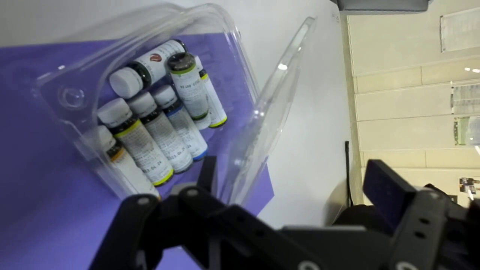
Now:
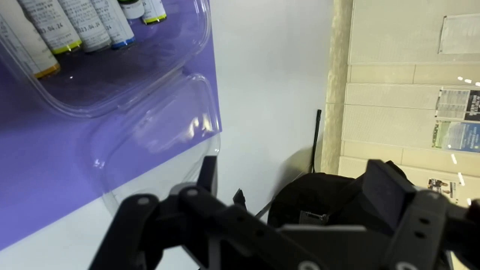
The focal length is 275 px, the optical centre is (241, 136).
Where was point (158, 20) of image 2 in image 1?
[221, 123]
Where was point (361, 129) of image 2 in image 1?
[378, 137]
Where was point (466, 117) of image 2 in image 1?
out of view
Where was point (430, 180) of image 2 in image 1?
[461, 180]
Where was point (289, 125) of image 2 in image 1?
[324, 165]
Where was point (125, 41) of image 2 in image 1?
[202, 153]
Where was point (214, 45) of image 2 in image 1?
[258, 119]
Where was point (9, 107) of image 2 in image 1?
hidden
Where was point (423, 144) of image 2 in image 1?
[445, 143]
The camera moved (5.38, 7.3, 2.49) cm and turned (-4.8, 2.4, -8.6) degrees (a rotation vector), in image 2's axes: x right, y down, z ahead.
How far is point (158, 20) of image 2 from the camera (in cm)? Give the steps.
Same point in image 1: (221, 123)
Lens distortion: small
With the camera's turn undone = (221, 123) rotated by (4.8, -2.4, 8.6) degrees = (213, 96)
Parallax in y = 96 − 20 = 76 px
Pixels from centre = 96 − 136 = -40 px
Depth = (focal length × move down − pixels from centre × move ahead) / parallax = (275 × 7.3 − (-40) × 2.49) / 76 = (2007.5 − (-99.6)) / 76 = 2107.1 / 76 = 27.7 cm
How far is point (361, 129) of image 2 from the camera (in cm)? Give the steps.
Same point in image 1: (378, 137)
Lens distortion: small
With the camera's turn undone = (378, 137) rotated by (4.8, -2.4, 8.6) degrees = (364, 133)
Parallax in y = 133 − 129 = 4 px, too small to triangulate
Depth by eye ≈ 406.4 cm
